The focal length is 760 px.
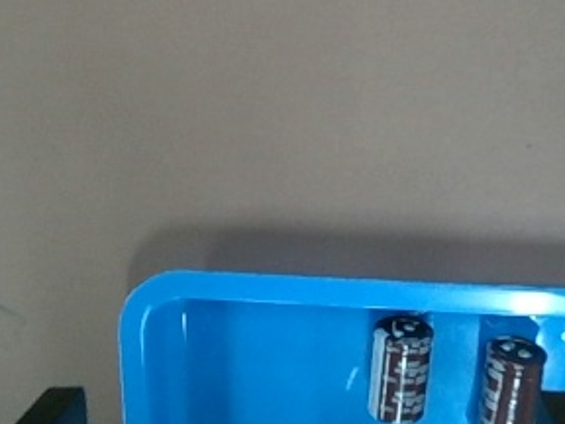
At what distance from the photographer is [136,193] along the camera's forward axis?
41.0cm

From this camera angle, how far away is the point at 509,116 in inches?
14.12

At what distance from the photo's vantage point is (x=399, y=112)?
1.211ft

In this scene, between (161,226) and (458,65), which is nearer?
(458,65)

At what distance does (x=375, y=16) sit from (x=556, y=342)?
7.48 inches

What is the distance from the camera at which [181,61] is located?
38.4cm

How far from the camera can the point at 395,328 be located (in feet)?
1.254

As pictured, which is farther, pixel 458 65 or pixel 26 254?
pixel 26 254

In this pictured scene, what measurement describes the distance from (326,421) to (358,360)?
0.041 m

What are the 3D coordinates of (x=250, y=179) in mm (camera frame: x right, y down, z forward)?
(-16, -17, 395)

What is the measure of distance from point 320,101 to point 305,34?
0.110 feet

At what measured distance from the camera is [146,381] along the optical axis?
0.406m

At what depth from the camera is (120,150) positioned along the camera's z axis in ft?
1.326

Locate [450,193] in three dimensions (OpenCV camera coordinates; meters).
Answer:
(0.084, -0.009, 0.376)

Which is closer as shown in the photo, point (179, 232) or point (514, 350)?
point (514, 350)

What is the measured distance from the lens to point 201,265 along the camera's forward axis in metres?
0.415

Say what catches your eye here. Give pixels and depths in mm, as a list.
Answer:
- capacitors (401, 370): 375 mm

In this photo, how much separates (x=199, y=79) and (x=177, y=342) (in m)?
0.142
